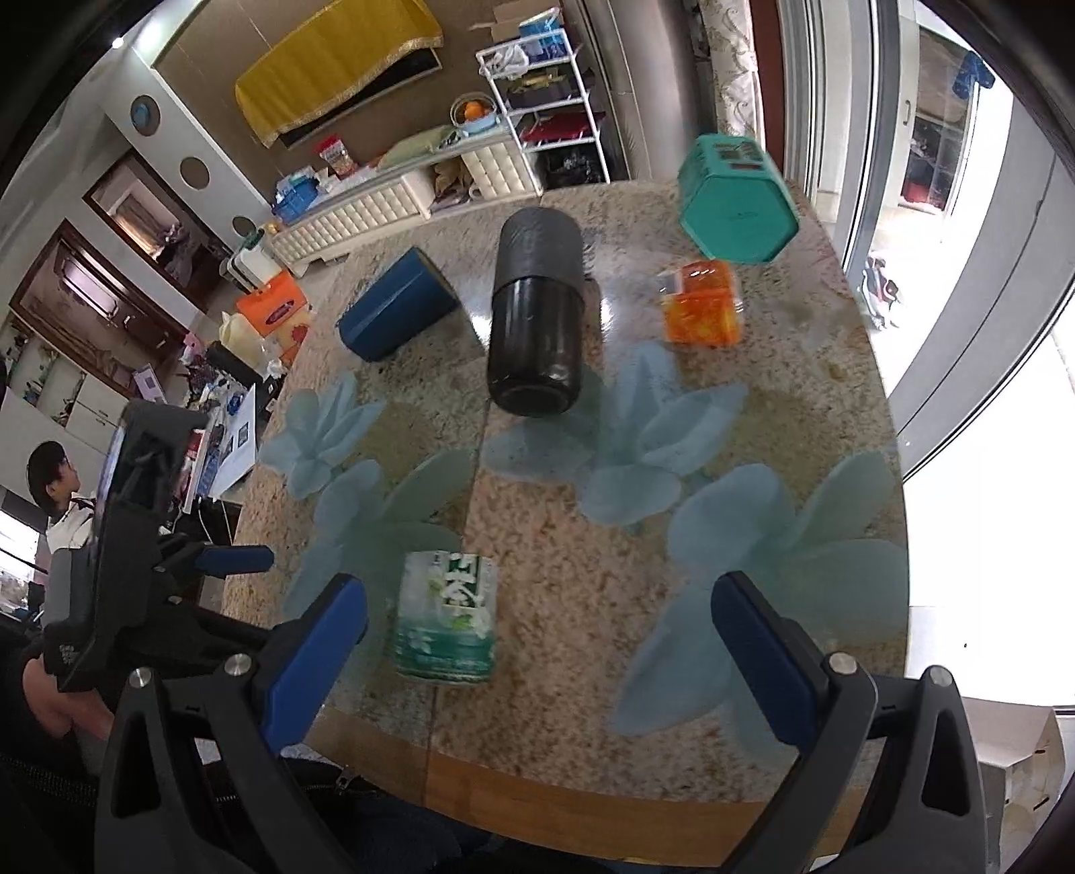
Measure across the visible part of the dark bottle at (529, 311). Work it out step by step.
Actual span ≈ 6.7 cm
Edge pixels: (492, 309), (583, 314)
Apparent span = √((583 - 492)² + (314 - 309)²) = 91 px
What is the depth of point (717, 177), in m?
0.244
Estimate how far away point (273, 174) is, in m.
1.707
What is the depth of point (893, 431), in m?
0.224
